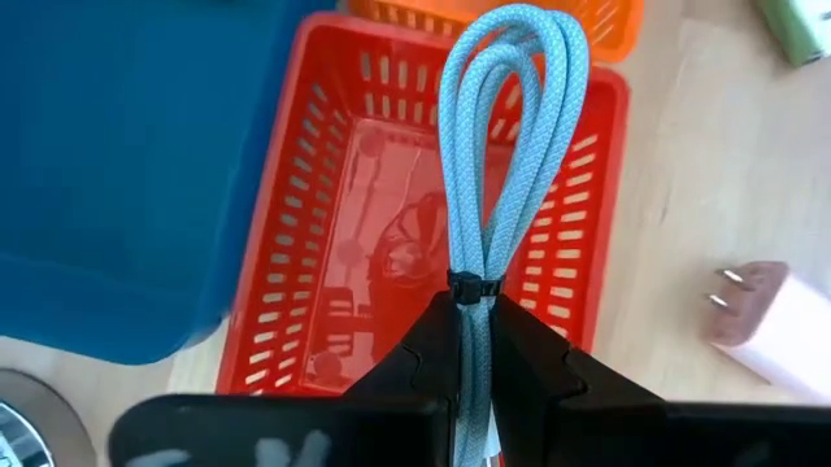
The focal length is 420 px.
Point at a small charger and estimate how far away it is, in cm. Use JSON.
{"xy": [769, 330], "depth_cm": 16.5}
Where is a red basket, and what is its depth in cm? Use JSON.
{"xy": [344, 270], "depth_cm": 18.5}
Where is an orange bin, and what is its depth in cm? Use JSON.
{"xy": [607, 21], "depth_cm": 15.9}
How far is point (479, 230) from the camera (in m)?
0.095
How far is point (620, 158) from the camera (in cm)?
13.8
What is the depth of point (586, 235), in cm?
14.2
